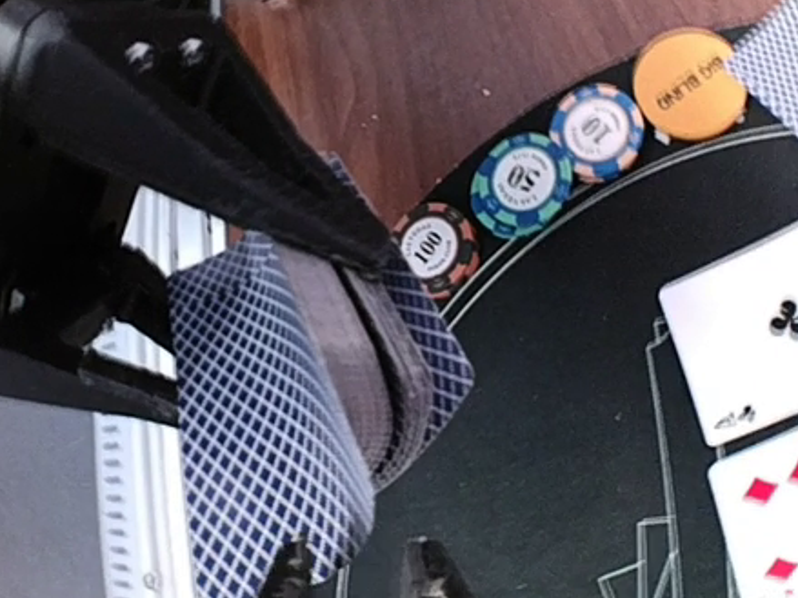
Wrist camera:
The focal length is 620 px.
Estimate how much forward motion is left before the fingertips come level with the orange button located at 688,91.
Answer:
0.162 meters
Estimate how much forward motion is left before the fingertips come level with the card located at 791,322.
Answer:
0.089 meters
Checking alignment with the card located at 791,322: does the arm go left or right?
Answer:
right
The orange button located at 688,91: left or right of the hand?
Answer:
right
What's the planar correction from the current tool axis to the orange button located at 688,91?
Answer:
right by 0.134 meters; up by 0.053 meters
